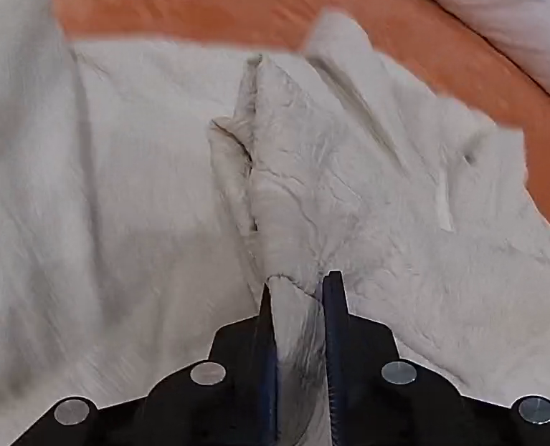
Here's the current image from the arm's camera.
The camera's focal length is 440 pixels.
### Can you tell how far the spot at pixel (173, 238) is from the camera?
20.5 cm

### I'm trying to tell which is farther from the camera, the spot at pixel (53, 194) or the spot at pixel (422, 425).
The spot at pixel (53, 194)

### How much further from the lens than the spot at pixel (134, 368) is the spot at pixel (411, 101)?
14.9 cm

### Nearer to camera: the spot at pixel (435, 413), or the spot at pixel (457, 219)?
The spot at pixel (435, 413)

